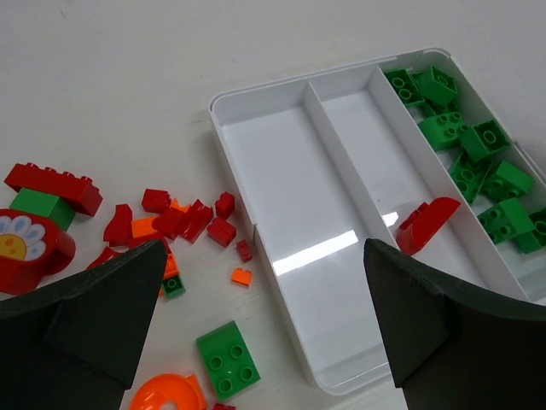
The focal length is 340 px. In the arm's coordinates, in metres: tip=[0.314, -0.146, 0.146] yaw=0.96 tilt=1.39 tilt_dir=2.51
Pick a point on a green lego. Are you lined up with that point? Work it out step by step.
Green lego: at (232, 371)
Where the gripper would land if lowered straight down: (253, 310)
Offset right in the picture ≈ -0.014 m
Offset up in the picture ≈ -0.046 m
Picture right, in the arm's axes = (cos(yaw), sin(yaw)) = (cos(0.96), sin(0.96)) = (0.574, 0.819)
Picture up, in the arm's axes = (-sin(yaw), cos(yaw)) = (-0.819, 0.574)
Move = offset right × picture right + offset up × picture up = -0.014 × (0.574, 0.819) + (-0.046) × (-0.819, 0.574) = (0.030, -0.038) m
Goal = tip + move = (0.314, -0.146) + (0.030, -0.038) = (0.344, -0.184) m
Length of the move = √(0.030² + (-0.038)²) = 0.048 m
Lined up (within 0.02 m)? 0.048 ≥ 0.02, so no
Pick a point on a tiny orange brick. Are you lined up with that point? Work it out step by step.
Tiny orange brick: at (241, 277)
Where the gripper would land if lowered straight down: (253, 310)
Offset right in the picture ≈ -0.011 m
Offset up in the picture ≈ 0.026 m
Picture right, in the arm's axes = (cos(yaw), sin(yaw)) = (cos(0.96), sin(0.96)) = (0.574, 0.819)
Picture up, in the arm's axes = (-sin(yaw), cos(yaw)) = (-0.819, 0.574)
Move = offset right × picture right + offset up × picture up = -0.011 × (0.574, 0.819) + 0.026 × (-0.819, 0.574) = (-0.028, 0.006) m
Goal = tip + move = (0.314, -0.146) + (-0.028, 0.006) = (0.286, -0.140) m
Length of the move = √((-0.028)² + 0.006²) = 0.029 m
Lined up (within 0.02 m)? 0.029 ≥ 0.02, so no
